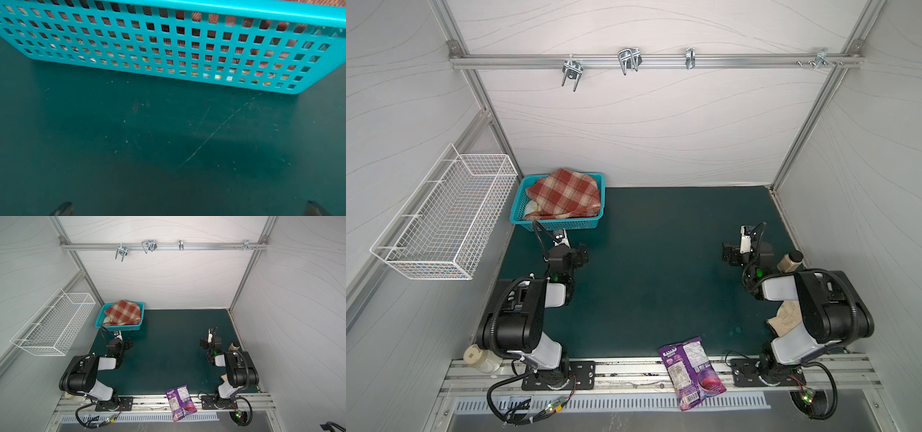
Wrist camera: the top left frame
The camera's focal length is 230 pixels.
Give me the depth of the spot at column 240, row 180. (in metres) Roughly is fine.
The camera is separated from the spot at column 240, row 180 by 0.17 metres.

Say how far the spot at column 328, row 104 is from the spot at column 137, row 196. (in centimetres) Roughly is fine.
The spot at column 328, row 104 and the spot at column 137, row 196 sit about 18 centimetres from each other.

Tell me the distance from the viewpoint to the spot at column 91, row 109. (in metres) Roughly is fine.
From where the picture was taken, the spot at column 91, row 109 is about 0.21 metres away.

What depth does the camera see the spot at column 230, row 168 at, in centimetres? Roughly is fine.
Measured from the camera, the spot at column 230, row 168 is 18 centimetres away.

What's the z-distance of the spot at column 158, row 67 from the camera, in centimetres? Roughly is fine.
Seen from the camera, the spot at column 158, row 67 lies at a depth of 21 centimetres.

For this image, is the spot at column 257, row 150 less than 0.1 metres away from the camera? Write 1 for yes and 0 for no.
0

